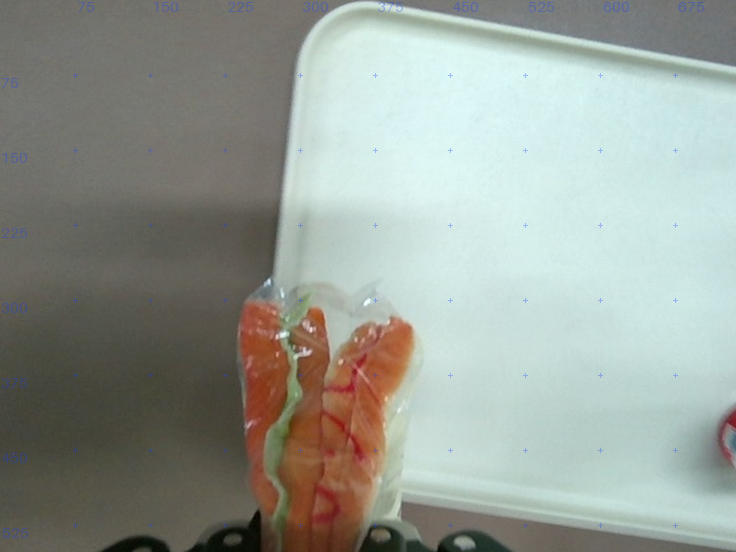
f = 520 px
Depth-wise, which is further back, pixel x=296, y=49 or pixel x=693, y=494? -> Pixel x=693, y=494.
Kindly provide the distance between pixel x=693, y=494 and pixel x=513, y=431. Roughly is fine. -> Around 126 mm.
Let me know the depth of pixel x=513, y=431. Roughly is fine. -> Around 314 mm.
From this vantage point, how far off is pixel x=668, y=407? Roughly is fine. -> Around 305 mm.
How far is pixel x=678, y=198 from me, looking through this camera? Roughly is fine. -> Around 278 mm.
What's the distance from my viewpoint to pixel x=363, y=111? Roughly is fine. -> Around 275 mm.
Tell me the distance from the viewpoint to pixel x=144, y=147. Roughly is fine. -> Around 289 mm.
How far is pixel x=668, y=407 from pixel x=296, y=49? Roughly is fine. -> Around 295 mm.
